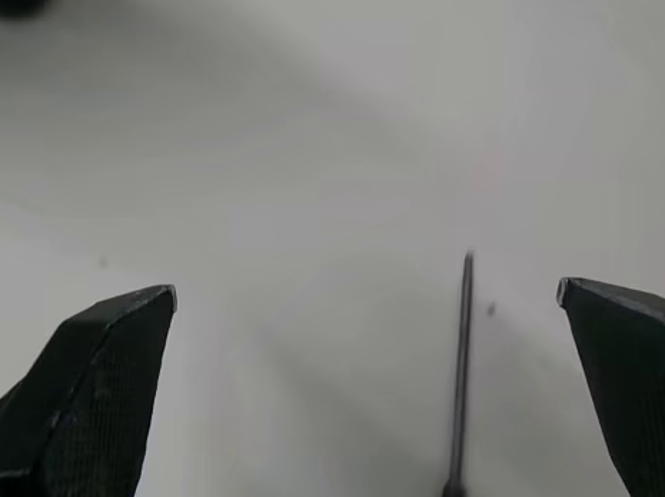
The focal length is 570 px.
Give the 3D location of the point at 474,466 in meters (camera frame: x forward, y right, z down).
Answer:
(0.173, 0.043, 0.067)

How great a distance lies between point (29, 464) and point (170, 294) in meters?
0.048

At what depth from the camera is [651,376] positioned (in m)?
0.076

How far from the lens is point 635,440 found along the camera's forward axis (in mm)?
79

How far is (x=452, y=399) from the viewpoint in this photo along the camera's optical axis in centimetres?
18.1

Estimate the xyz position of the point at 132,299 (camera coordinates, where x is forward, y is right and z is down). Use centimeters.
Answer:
(8.8, -3.2, 0.8)

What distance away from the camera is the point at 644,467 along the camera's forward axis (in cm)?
7.7

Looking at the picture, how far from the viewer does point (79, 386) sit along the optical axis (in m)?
0.063

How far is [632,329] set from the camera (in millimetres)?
81

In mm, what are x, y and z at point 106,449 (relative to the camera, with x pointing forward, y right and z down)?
(69, -28, 25)

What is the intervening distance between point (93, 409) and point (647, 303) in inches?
3.00

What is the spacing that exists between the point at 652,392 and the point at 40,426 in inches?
2.97

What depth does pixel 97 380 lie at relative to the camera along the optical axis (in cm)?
6.7

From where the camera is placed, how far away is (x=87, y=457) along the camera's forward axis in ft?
0.210

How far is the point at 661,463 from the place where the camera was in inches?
2.88
